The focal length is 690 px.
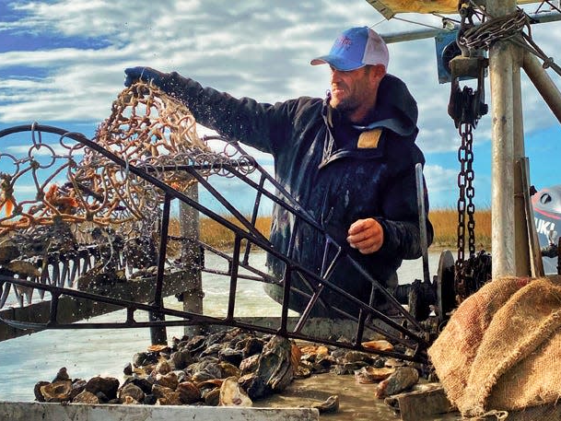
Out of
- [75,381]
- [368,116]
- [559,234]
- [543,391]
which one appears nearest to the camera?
[543,391]

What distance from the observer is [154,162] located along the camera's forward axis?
132 inches

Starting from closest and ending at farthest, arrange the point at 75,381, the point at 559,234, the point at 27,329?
the point at 27,329 → the point at 75,381 → the point at 559,234

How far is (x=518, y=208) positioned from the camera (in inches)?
126

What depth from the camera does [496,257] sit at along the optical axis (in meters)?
3.15

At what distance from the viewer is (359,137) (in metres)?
4.56

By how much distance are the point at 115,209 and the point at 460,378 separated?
1785 millimetres

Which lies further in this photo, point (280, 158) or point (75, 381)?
point (280, 158)

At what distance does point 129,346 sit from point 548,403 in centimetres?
421

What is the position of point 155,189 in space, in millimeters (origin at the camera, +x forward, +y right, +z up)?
(3450, -630, 107)

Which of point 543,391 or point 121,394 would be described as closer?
point 543,391

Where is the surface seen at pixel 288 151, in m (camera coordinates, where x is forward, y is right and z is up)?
(5.05, 0.06, 0.43)

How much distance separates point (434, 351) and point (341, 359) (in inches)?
57.0

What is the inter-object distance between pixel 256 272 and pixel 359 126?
3.87 feet

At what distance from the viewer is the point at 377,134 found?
449cm

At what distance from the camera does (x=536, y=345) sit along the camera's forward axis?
2363 millimetres

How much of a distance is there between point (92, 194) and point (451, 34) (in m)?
3.11

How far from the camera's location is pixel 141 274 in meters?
4.50

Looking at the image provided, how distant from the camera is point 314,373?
389 cm

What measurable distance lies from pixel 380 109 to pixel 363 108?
4.5 inches

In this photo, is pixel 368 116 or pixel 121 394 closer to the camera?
pixel 121 394

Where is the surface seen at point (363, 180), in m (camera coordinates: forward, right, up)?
(4.54, 0.54, 0.20)

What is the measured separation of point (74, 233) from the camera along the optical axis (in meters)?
3.27
